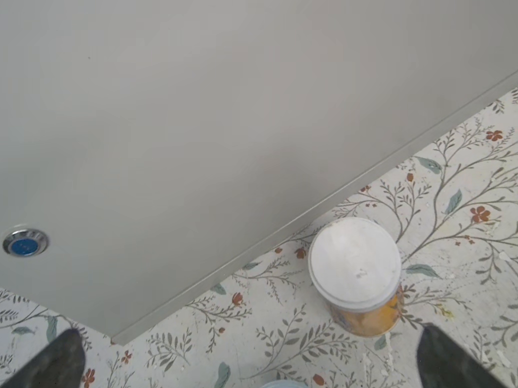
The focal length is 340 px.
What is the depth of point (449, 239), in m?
0.302
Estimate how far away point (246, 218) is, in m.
0.319
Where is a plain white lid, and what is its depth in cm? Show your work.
Location: (356, 256)
Edge pixels: (308, 261), (400, 268)
Apparent span = √((400 - 308)² + (268 - 261)²) = 92 px
Physical span ≈ 6.4 cm
Depth = focal length × physical span / apparent span = 340 × 6.4 / 92 = 23.7 cm
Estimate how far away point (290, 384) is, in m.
0.226
